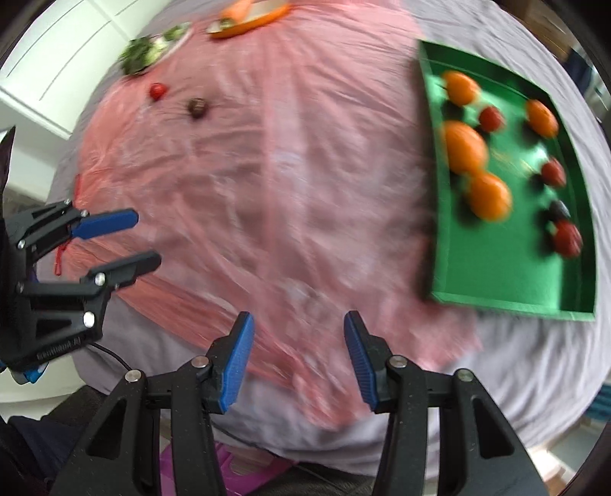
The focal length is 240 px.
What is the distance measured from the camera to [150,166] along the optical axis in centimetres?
24.0

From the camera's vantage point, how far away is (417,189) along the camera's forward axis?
167mm

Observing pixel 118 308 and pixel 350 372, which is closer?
pixel 350 372

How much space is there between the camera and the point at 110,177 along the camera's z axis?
0.263m

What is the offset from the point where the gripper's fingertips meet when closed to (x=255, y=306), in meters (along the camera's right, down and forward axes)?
(-0.034, 0.002, 0.045)

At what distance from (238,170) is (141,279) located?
152 mm

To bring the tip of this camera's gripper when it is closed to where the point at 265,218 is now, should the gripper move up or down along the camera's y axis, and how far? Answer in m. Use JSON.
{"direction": "up", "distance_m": 0.066}

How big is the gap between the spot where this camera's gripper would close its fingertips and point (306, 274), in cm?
4.5

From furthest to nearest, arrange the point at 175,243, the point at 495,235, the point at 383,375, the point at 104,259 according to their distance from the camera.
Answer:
the point at 104,259
the point at 175,243
the point at 495,235
the point at 383,375

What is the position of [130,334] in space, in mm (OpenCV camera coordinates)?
(-192, 91, 206)

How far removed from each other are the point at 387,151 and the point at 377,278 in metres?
0.106

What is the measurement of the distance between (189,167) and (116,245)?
0.458 feet

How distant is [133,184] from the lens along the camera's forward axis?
243 mm

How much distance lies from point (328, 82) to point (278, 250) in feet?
0.585

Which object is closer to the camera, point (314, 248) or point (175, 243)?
point (314, 248)

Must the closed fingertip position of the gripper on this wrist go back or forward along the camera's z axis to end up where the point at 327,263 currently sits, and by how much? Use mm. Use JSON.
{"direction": "forward", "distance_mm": 37}

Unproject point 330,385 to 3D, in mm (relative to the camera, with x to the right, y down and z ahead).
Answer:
(23, 95, 152)

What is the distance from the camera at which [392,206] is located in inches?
6.59

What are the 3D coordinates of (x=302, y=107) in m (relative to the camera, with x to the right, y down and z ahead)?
(0.003, -0.141, 0.193)

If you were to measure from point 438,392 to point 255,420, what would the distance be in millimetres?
167

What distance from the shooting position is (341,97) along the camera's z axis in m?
0.186

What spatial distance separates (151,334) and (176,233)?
109mm

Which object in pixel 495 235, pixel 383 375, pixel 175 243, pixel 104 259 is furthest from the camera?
pixel 104 259

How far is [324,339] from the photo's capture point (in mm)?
157

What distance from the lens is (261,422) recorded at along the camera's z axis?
166 mm

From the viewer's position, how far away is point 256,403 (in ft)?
0.552

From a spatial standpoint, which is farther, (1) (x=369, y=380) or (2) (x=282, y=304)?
(2) (x=282, y=304)
